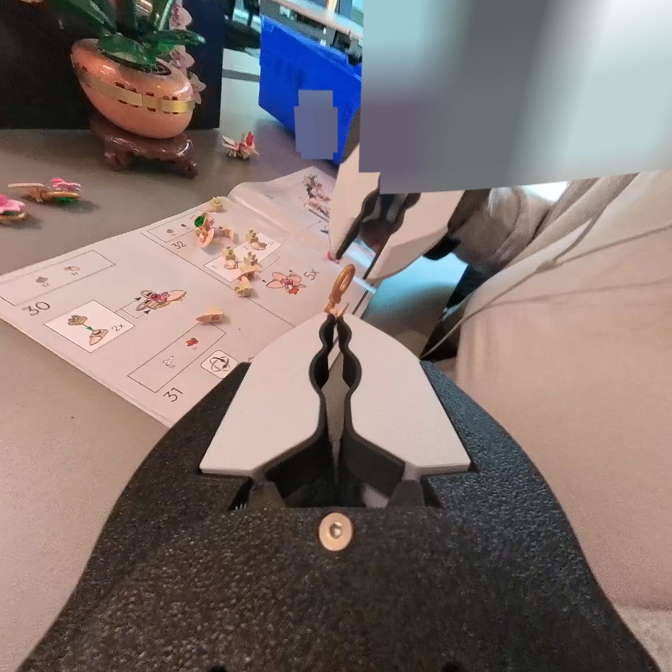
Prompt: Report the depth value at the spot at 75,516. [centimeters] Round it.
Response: Roughly 11 centimeters from the viewpoint.

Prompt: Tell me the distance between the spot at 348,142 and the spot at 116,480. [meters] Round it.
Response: That's roughly 0.20 meters.

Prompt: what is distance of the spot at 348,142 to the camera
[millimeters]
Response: About 161 millimeters from the camera.

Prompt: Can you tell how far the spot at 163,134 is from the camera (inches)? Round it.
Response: Approximately 10 inches.

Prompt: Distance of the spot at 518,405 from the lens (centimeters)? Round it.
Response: Depth: 14 centimeters.

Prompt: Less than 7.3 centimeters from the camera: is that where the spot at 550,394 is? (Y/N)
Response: N

